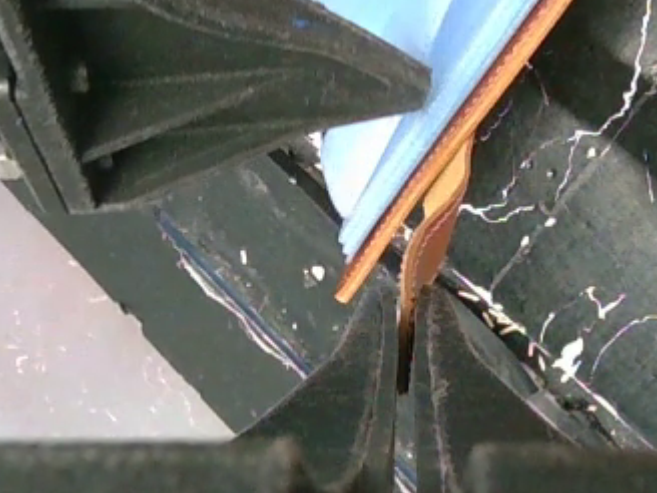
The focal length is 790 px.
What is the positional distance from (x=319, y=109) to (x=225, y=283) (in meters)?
0.170

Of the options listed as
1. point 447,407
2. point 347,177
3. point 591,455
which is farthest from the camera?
point 347,177

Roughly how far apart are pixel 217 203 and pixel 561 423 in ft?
0.516

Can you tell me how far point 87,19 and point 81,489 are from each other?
0.113m

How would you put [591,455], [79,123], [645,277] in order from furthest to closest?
[645,277] → [79,123] → [591,455]

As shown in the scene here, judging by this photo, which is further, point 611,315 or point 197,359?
point 197,359

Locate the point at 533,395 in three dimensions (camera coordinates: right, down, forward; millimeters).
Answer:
(68, 50, 259)

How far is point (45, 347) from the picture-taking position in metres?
0.423

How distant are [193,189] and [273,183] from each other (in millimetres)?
42

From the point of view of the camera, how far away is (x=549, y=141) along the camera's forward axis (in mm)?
227

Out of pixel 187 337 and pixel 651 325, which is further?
pixel 187 337

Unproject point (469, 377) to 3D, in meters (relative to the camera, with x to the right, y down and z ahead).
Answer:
(0.018, 0.016, 0.098)

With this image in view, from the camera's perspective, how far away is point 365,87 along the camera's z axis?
16.8 centimetres

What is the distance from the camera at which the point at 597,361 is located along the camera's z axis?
24.0 cm

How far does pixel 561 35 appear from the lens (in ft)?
0.704

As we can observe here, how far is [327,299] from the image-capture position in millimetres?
302

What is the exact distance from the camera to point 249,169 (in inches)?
12.05

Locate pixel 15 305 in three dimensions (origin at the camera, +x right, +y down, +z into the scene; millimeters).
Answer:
(-161, 30, 427)

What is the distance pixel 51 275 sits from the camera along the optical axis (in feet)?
1.309

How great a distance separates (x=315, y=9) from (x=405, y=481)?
98mm

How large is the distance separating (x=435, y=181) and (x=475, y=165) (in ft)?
0.253

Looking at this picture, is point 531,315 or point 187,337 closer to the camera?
point 531,315

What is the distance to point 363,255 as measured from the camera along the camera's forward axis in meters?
0.189
